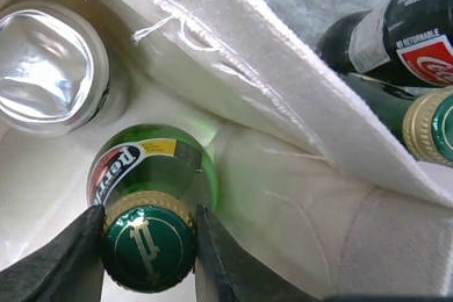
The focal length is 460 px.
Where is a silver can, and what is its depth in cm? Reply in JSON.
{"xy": [49, 76], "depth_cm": 18.3}
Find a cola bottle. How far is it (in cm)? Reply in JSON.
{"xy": [452, 28], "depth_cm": 19.4}
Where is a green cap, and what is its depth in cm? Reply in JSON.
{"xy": [452, 127], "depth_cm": 15.5}
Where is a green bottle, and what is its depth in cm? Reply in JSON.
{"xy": [152, 173], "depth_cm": 18.0}
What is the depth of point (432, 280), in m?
0.082
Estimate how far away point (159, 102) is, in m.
0.331
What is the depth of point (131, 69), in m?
0.325
